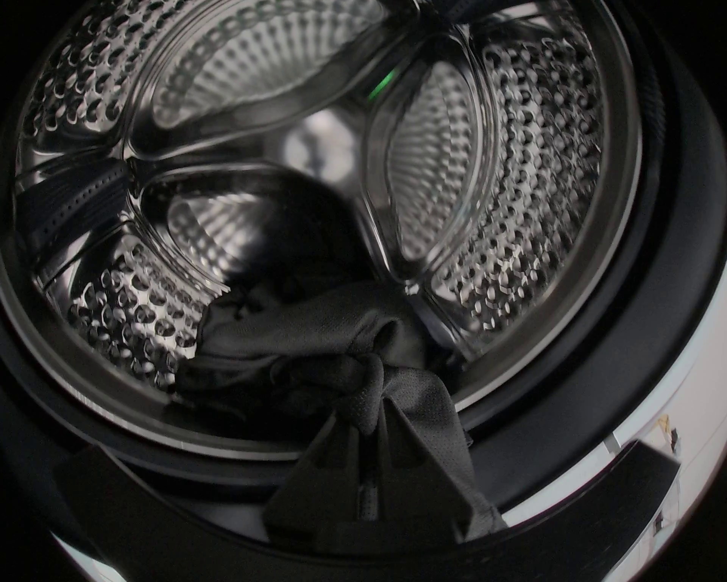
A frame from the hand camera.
Question: Would you say the point at x=465, y=276 is behind the point at x=385, y=157, depth-wise, from the camera's view?
Answer: yep

Question: The point at x=489, y=257 — depth, in centimetres? Leave out the unit.
Answer: 25.3

Question: Camera distance of the point at x=404, y=226, in centimetres? Leave out the unit.
Answer: 27.7

Question: Find the distance between the point at x=528, y=188 and the camera. (Unit: centimetres) Leave out the unit.
Answer: 19.6

Question: What depth does the camera see the point at x=294, y=185 at, in centimetres? Leave out the unit.
Answer: 19.7

Question: What's the z-distance of the point at x=259, y=157 from the camera, in centimetres? Leave out the unit.
Answer: 16.7

Question: Can you measure the point at x=294, y=185 to the point at x=489, y=257, in centimetres? Leave out the unit.
Answer: 27.3

